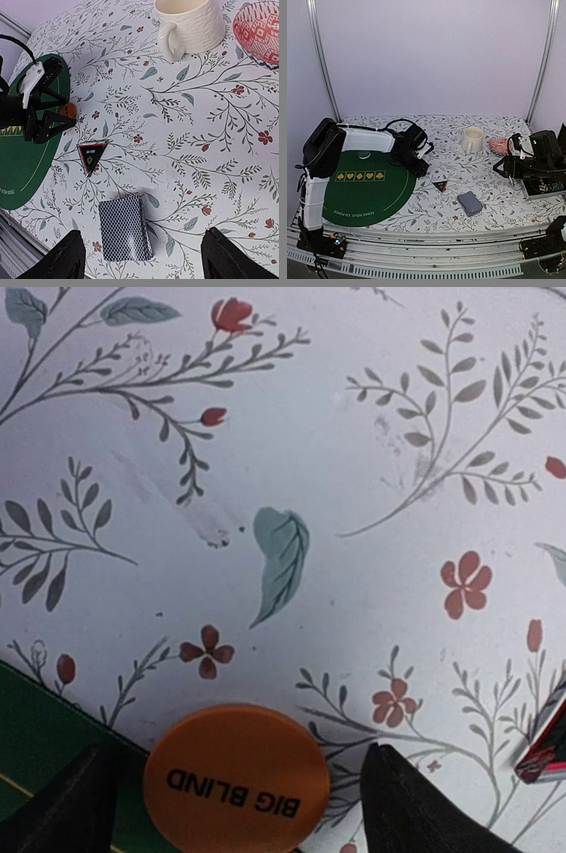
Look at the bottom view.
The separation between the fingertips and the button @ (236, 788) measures 0.006m.
